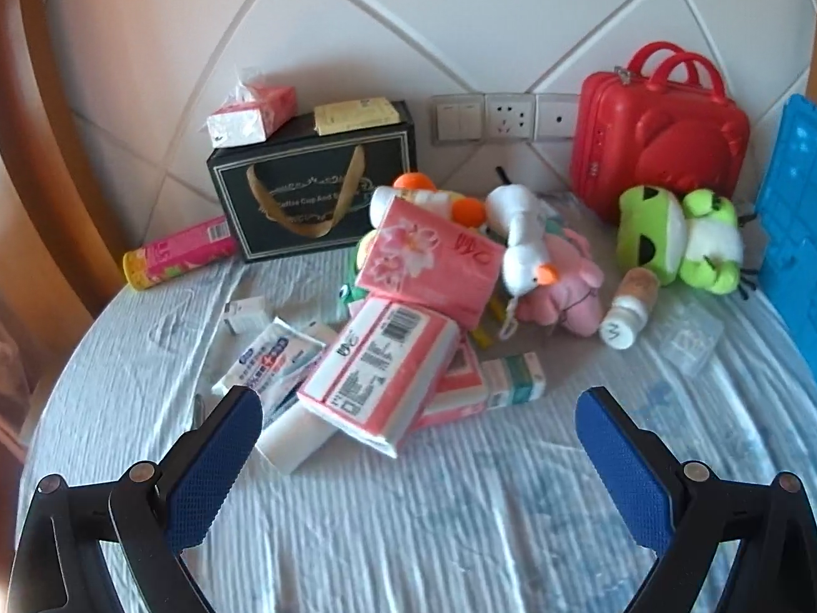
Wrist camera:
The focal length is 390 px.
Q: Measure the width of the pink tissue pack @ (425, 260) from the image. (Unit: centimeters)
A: roughly 8.1 centimeters
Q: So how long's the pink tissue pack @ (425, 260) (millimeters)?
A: close to 114 millimeters
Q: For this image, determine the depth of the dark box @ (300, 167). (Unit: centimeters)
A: Roughly 46.5 centimeters.
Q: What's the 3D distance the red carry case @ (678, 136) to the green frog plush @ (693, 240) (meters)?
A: roughly 0.148 meters
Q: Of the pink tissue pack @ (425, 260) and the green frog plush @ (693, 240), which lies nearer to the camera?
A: I'd say the pink tissue pack.
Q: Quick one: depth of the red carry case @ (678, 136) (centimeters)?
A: I'd say 42.8 centimeters.
